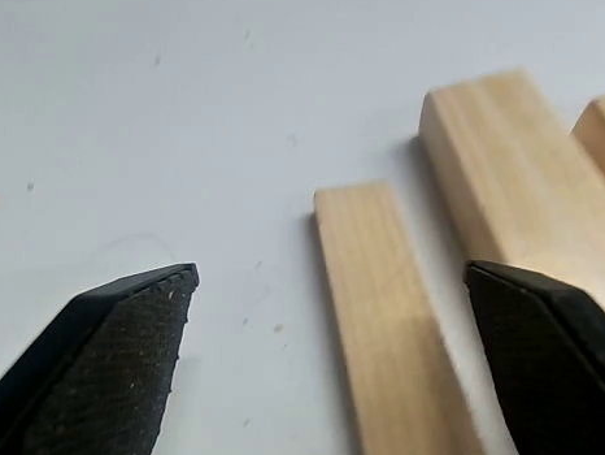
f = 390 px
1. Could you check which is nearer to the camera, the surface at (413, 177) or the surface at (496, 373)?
surface at (496, 373)
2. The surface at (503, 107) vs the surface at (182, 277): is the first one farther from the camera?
yes
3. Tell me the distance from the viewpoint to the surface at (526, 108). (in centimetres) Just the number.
12.3
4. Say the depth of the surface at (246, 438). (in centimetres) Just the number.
9.1
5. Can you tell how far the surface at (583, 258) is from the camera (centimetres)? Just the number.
9.4
